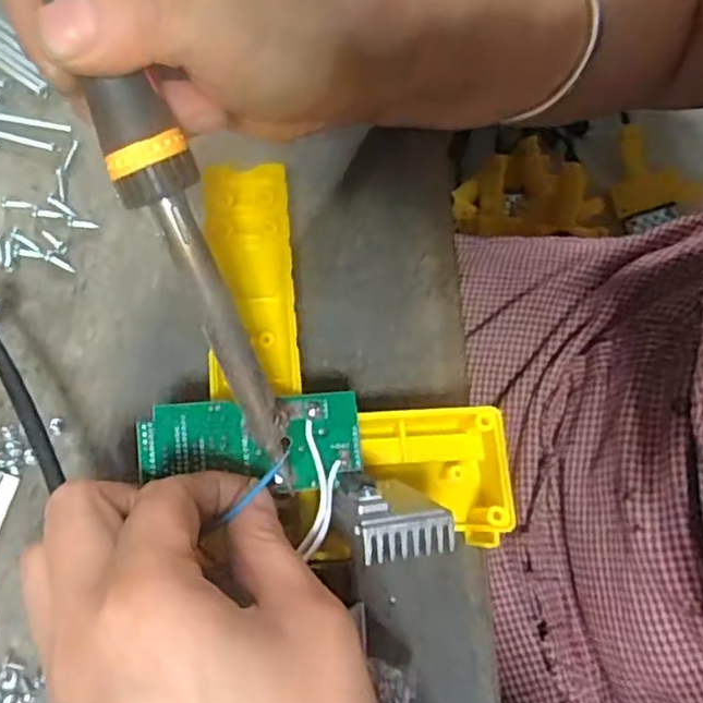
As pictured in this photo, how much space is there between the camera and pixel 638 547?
0.379 metres

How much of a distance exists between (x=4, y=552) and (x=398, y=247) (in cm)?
20.1

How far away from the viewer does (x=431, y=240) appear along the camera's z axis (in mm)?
297

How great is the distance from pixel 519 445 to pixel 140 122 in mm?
332

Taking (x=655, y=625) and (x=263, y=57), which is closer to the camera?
(x=263, y=57)

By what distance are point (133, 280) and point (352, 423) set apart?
10.9 centimetres

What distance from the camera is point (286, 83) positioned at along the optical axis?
195mm

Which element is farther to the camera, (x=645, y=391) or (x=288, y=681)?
(x=645, y=391)

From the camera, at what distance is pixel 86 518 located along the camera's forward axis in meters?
0.173

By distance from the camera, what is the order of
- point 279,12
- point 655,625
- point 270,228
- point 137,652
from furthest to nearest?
point 655,625 → point 270,228 → point 279,12 → point 137,652

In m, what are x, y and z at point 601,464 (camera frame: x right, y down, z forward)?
(0.139, 0.065, 0.409)

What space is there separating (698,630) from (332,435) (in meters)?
0.241

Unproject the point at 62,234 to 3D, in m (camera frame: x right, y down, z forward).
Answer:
(-0.124, -0.050, 0.270)

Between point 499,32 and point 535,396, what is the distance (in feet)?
0.825

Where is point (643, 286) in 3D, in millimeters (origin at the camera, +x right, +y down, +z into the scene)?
(178, -41, 455)

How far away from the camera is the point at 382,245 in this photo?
294 millimetres

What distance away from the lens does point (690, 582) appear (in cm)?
36.3

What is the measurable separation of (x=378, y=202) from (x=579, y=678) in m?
0.300

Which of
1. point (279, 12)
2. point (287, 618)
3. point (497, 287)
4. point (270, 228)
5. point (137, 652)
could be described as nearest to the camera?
point (137, 652)

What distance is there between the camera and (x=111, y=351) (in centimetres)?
26.1

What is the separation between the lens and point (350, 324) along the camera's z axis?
0.928 feet

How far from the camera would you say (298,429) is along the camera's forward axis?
23.4 cm

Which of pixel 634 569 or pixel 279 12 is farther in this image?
pixel 634 569
